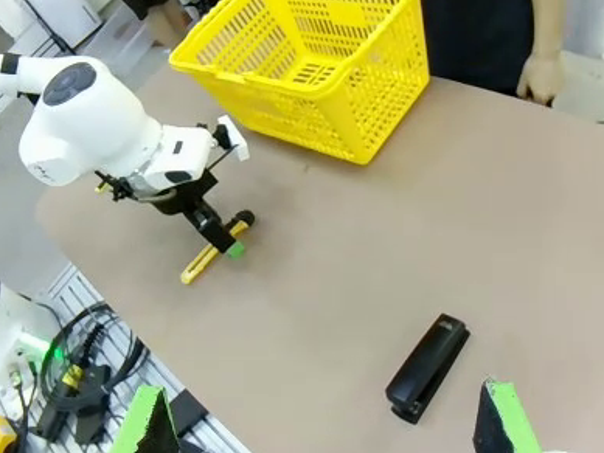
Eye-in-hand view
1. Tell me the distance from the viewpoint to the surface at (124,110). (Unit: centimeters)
60.3 cm
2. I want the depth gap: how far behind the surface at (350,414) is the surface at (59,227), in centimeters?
46.3 cm
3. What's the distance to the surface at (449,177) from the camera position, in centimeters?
72.9 cm
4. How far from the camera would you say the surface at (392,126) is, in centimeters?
79.1 cm
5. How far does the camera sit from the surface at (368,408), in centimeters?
59.9 cm
